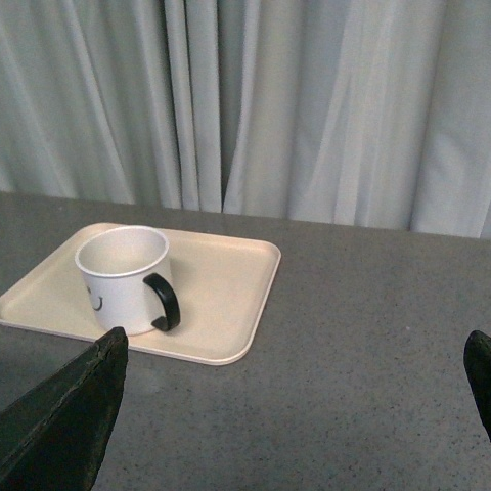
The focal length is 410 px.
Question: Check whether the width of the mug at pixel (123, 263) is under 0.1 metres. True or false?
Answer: True

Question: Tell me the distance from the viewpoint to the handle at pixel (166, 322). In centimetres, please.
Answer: The distance between the lens and the handle at pixel (166, 322) is 42.2 centimetres.

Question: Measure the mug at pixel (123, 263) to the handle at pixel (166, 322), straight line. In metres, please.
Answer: As the crow flies, the mug at pixel (123, 263) to the handle at pixel (166, 322) is 0.093 metres.

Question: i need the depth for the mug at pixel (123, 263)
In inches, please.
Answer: The depth of the mug at pixel (123, 263) is 18.2 inches.

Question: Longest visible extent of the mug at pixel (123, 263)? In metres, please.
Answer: Lengthwise, the mug at pixel (123, 263) comes in at around 0.118 metres.

